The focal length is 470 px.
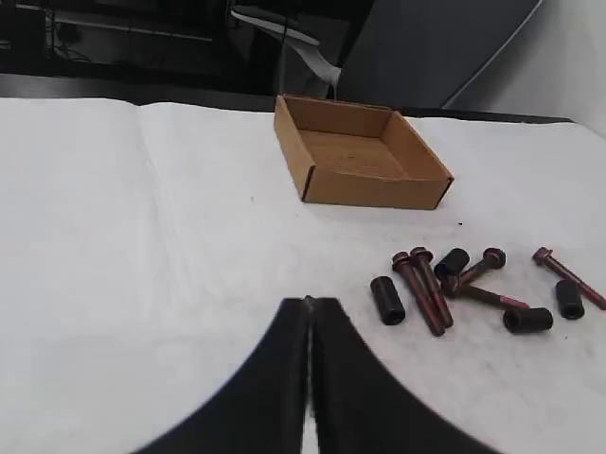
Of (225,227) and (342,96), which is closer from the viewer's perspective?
(225,227)

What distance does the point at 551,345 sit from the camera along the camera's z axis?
353 millimetres

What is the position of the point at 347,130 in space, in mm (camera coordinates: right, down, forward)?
(53, -94, 567)

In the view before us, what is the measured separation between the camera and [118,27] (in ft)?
8.853

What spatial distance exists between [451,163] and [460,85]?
1.448ft

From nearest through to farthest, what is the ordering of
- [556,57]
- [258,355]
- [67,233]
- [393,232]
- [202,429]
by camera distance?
[202,429] → [258,355] → [67,233] → [393,232] → [556,57]

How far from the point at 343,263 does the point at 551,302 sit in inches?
7.23

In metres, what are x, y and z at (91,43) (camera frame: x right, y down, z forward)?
(-1.070, -0.823, 2.378)

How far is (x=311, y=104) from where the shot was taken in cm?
53.9

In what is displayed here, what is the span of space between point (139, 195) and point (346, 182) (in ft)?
0.579

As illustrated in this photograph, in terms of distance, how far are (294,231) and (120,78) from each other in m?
1.994

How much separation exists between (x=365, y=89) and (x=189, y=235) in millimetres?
952

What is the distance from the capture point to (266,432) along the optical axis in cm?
6.2

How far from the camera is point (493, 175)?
0.582m

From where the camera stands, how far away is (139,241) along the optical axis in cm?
33.1

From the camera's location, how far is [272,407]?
6.9 centimetres

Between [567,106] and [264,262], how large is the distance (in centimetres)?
79.9

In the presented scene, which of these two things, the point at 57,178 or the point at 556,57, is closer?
the point at 57,178

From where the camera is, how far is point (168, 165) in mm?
417

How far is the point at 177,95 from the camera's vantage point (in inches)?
21.48

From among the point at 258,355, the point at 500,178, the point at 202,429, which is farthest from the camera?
the point at 500,178

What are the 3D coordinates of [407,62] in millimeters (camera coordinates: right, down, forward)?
(242, -336, 1092)
